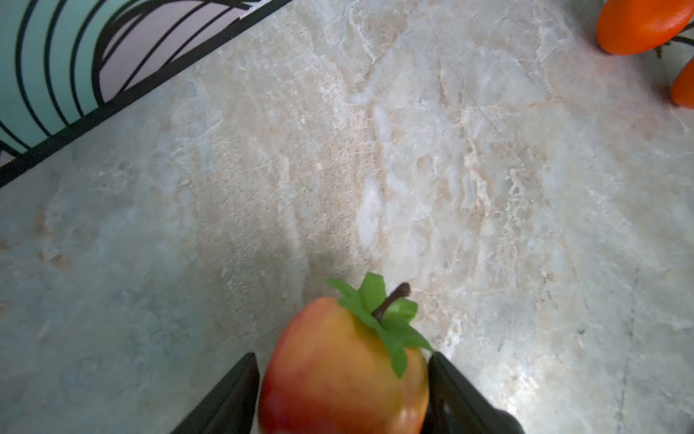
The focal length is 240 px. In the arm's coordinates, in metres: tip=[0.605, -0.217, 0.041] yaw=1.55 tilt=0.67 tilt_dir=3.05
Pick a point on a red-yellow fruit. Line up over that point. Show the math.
Red-yellow fruit: at (338, 376)
Going straight down, the gripper lands at: (339, 364)
Error right in the picture ≈ -0.002 m
Error up in the picture ≈ 0.005 m (measured parallel to the ground, though from here the point appears below the landing spot)
Picture right, in the arm's axes = (cos(yaw), sin(yaw)) = (cos(1.55), sin(1.55)) = (0.021, 1.000)
Picture up, in the arm's axes = (-sin(yaw), cos(yaw)) = (-1.000, 0.021)
Move = error right × picture right + error up × picture up = -0.002 × (0.021, 1.000) + 0.005 × (-1.000, 0.021) = (-0.005, -0.002) m
Target = tip + move = (0.605, -0.217) + (-0.005, -0.002) = (0.600, -0.219) m
Distance to move = √((-0.005)² + (-0.002)²) = 0.005 m
Lined up before the move (within 0.02 m)? 0.005 < 0.02, so yes
